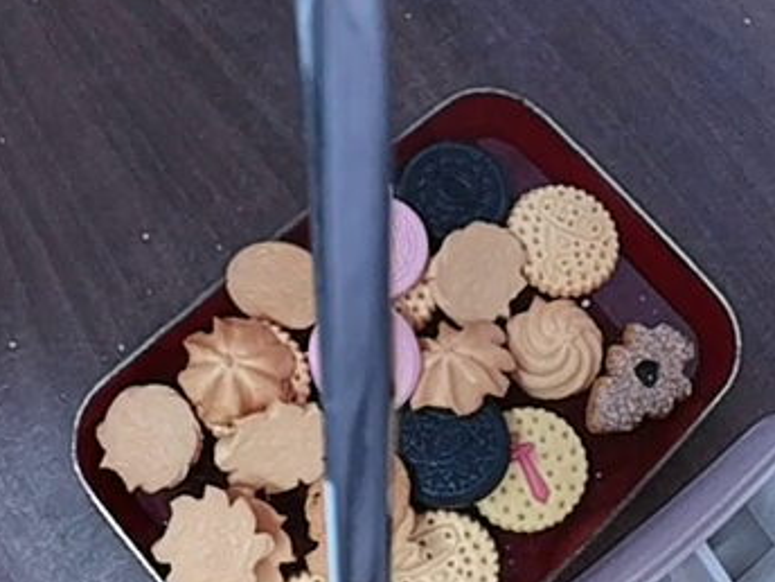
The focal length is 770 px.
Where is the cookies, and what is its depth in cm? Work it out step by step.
Location: (451, 454)
Edges: (407, 461), (510, 453)
Apparent span = sqrt((510 - 407)^2 + (461 - 453)^2) = 103 px
Real span ≈ 3.8 cm
Distance = focal length * real span / apparent span = 770 * 3.8 / 103 = 28.4 cm
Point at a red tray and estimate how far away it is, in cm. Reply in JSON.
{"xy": [469, 120], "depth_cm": 31.9}
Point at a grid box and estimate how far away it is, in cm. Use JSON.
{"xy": [652, 551], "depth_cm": 25.1}
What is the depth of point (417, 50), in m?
0.343
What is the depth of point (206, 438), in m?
0.284
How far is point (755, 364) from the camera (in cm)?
30.7
